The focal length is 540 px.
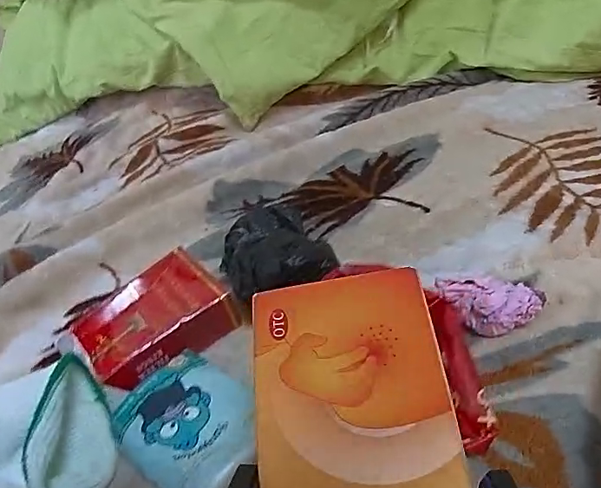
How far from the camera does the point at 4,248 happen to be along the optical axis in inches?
16.53

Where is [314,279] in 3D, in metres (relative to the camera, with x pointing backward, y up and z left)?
(-0.237, -0.016, -0.006)

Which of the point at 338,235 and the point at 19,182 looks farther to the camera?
the point at 19,182

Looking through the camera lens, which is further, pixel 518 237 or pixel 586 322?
pixel 518 237

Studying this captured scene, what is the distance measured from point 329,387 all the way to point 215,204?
10.16 inches

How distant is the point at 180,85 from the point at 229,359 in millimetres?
356

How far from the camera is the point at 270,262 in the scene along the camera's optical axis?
24.7 cm

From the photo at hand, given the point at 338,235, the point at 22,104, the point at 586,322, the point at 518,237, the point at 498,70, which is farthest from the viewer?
the point at 22,104

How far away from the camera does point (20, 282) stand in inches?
13.00

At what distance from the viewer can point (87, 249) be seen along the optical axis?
1.137ft

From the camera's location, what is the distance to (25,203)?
47.7 cm

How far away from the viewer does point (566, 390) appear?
18.7 cm

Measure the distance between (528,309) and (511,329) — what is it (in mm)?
12

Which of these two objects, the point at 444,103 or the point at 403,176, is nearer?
the point at 403,176

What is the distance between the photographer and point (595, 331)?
20.6 centimetres

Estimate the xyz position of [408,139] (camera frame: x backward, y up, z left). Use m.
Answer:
(-0.381, 0.078, -0.077)

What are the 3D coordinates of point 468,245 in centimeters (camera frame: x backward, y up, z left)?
(-27.1, 0.0, -8.8)

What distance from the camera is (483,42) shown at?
0.461 m

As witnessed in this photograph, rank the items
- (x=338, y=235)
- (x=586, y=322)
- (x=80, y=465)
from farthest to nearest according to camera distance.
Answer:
(x=338, y=235) > (x=586, y=322) > (x=80, y=465)

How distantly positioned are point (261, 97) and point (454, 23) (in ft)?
0.643

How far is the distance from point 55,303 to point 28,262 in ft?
0.259

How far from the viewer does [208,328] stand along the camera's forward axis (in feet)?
0.825

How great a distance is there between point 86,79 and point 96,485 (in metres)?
0.481
